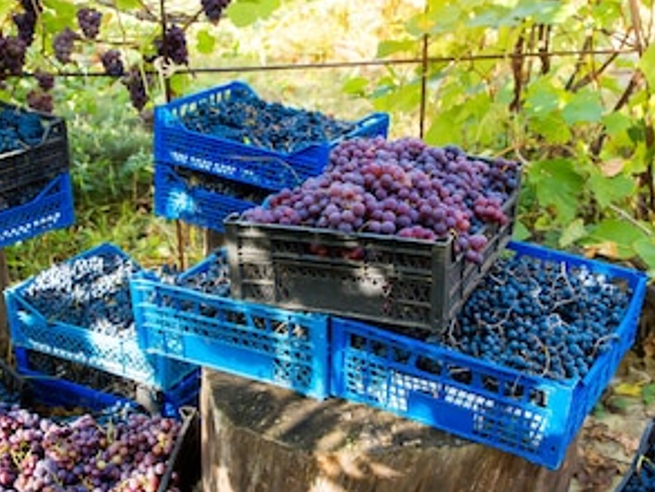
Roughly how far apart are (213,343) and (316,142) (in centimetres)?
100

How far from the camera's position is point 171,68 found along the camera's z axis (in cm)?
386

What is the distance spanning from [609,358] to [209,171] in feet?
5.03

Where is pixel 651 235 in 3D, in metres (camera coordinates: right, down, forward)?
(1.19, -0.04, 3.51)

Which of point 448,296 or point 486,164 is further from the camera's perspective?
point 486,164

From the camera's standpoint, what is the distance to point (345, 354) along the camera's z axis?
2482 millimetres

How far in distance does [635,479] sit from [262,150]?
1562 mm

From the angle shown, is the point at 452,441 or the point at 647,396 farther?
the point at 647,396

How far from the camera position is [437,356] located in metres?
2.34

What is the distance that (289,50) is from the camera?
7943mm

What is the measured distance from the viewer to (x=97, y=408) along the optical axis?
3.44 m

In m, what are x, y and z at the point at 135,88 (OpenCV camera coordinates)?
(-0.74, -0.61, 3.69)

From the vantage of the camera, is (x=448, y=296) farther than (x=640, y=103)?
No

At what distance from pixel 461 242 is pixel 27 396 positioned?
1893 mm

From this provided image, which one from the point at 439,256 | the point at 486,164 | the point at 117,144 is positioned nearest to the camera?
the point at 439,256

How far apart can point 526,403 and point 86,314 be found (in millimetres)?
1747

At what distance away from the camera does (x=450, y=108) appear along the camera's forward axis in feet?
13.5

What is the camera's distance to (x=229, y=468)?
266 cm

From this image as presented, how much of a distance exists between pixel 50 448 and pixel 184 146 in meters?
1.13

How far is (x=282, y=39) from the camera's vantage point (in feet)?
26.7

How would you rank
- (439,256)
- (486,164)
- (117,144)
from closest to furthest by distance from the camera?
(439,256), (486,164), (117,144)

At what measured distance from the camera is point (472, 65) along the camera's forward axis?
4208 mm

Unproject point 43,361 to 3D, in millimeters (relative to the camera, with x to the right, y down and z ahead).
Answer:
(-1098, 446, 3642)
